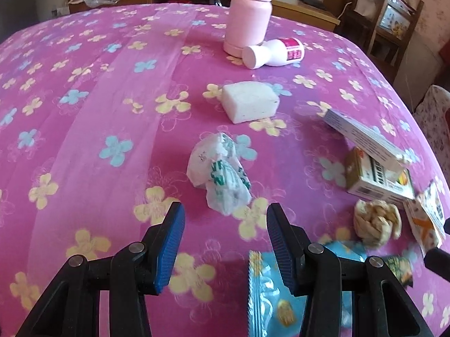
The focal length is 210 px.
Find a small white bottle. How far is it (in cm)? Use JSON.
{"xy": [286, 50], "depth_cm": 30.7}
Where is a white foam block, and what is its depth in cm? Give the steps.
Pixel: (246, 101)
Edges: (222, 106), (277, 95)
Size in the image = √((277 − 222)² + (106 − 95)²) = 56 px
Physical size ≈ 6.5 cm
Distance from the camera = focal length × physical size ÷ size in the image = 210 × 6.5 ÷ 56 = 24.4 cm
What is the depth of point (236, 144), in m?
0.22
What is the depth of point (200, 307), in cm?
12.7
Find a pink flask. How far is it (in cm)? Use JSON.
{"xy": [252, 0], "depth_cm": 25.6}
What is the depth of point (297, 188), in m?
0.20
